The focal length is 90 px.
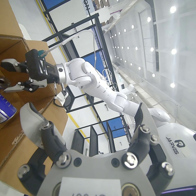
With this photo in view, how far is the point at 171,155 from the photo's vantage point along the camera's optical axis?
0.305 meters

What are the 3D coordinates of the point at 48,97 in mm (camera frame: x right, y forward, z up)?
(-214, 375, 0)

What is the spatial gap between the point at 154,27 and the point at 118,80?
135.28 inches

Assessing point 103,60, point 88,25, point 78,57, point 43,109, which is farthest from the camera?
point 103,60

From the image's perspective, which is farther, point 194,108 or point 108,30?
point 108,30

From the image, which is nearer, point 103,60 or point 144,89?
point 103,60

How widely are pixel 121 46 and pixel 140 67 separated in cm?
215.8

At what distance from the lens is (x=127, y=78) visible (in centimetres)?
653.5

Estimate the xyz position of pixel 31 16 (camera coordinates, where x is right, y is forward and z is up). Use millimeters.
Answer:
(-1341, 1628, 1629)

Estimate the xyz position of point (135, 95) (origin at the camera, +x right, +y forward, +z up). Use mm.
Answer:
(2584, 6236, 188)

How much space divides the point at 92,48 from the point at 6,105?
2.913 m

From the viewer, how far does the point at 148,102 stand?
5548mm

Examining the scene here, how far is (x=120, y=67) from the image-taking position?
6839 mm

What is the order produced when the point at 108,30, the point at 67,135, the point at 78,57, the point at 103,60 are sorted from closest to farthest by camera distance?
the point at 78,57, the point at 67,135, the point at 103,60, the point at 108,30

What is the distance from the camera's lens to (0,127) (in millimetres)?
260

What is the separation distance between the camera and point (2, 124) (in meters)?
0.273

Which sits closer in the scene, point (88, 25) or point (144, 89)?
point (88, 25)

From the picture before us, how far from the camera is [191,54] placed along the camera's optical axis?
2834mm

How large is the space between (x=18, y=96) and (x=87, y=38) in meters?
2.832

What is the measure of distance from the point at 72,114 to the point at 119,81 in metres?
5.135

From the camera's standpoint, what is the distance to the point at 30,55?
195 mm

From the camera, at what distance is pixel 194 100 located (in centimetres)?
332.7

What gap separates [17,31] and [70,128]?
1803 mm
